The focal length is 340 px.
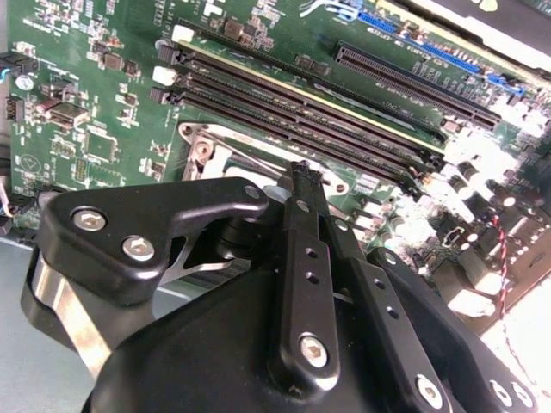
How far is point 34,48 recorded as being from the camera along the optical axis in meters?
0.170

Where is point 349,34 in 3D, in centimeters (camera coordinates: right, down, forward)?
(3.5, -8.1, 16.0)

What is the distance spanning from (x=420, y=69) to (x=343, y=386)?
0.155m

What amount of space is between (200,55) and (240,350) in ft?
0.467

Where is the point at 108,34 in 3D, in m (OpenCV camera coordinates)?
(-0.081, -0.083, 0.165)

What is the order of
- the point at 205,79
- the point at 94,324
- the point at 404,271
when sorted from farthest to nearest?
1. the point at 205,79
2. the point at 404,271
3. the point at 94,324

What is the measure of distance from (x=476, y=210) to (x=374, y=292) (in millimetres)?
146

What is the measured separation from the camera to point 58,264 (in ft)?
0.230

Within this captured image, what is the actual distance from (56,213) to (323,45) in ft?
0.460

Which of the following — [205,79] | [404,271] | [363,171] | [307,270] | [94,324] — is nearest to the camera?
[94,324]

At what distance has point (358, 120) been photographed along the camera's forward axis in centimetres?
17.6

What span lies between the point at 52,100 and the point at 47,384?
148 millimetres

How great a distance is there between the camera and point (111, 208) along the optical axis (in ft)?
0.258

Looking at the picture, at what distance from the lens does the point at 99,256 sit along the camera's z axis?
67mm

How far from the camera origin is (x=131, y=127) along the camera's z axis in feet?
0.623

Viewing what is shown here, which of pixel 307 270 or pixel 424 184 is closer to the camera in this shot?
pixel 307 270

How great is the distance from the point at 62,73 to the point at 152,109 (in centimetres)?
4.8

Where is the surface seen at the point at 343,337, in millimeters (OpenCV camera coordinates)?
(16, 31, 80)

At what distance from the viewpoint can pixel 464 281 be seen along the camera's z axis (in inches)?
8.23

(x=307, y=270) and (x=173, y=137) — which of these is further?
(x=173, y=137)

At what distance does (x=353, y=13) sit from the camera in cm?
14.3

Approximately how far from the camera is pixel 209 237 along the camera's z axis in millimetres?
112

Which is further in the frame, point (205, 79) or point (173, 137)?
point (173, 137)
